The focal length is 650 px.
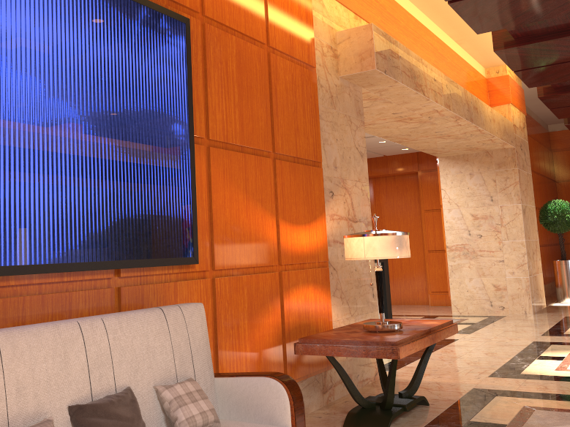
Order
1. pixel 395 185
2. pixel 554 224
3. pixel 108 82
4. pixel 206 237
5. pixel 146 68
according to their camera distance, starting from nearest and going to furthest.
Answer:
1. pixel 108 82
2. pixel 146 68
3. pixel 206 237
4. pixel 554 224
5. pixel 395 185

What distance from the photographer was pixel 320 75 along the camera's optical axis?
5.53 metres

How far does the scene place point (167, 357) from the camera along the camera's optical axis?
119 inches

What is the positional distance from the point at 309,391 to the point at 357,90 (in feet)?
9.37

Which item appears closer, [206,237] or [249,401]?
[249,401]

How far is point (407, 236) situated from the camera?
453 cm

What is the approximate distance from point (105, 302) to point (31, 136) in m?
0.88

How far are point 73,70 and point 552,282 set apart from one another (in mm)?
14253

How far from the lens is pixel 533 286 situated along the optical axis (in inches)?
437

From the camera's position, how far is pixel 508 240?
1106 cm

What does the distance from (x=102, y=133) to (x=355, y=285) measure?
3248mm

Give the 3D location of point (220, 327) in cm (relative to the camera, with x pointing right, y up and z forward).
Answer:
(-39, -68, 392)

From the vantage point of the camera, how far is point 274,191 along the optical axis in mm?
4645

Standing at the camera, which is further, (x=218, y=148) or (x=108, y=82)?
(x=218, y=148)

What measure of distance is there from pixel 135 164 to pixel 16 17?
0.93 m

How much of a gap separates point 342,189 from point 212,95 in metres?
2.01

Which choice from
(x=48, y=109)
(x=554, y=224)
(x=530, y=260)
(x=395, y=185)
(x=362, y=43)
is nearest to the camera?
(x=48, y=109)

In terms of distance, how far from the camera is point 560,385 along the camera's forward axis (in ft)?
18.0

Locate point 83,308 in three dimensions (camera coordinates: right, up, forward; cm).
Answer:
(-93, -44, 299)

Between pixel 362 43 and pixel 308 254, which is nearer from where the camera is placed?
pixel 308 254

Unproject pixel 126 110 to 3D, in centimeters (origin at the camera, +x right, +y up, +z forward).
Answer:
(-81, 53, 326)

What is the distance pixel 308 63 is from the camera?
5.24 m

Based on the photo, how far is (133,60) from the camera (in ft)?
10.9
